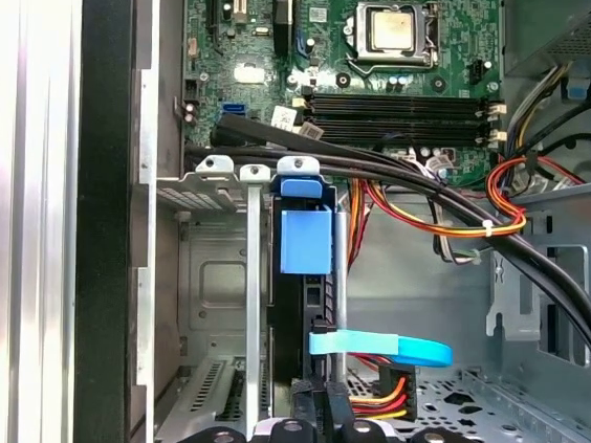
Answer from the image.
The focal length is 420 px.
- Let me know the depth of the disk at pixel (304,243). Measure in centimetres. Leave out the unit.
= 16.8
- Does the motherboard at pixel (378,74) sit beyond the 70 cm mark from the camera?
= No
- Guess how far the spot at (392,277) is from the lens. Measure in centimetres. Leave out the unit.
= 32.8
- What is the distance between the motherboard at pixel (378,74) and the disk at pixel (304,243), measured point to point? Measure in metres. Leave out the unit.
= 0.204
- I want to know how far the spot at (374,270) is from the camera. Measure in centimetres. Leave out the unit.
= 32.7
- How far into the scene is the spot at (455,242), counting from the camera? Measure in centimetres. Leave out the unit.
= 32.3
